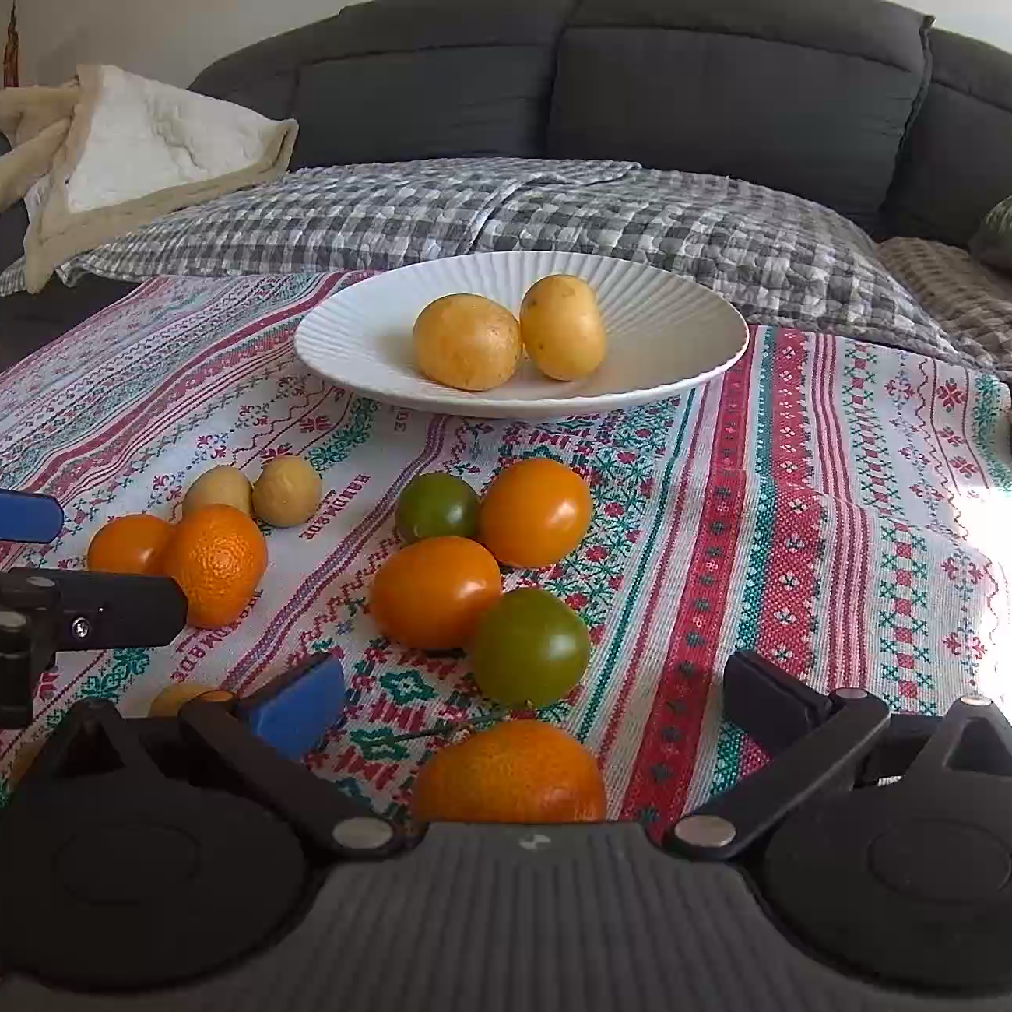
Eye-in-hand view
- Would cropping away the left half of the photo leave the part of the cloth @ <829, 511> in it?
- yes
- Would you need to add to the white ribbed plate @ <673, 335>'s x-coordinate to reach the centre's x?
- no
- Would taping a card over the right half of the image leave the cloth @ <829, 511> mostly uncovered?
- no
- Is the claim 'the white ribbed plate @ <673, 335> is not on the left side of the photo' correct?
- yes
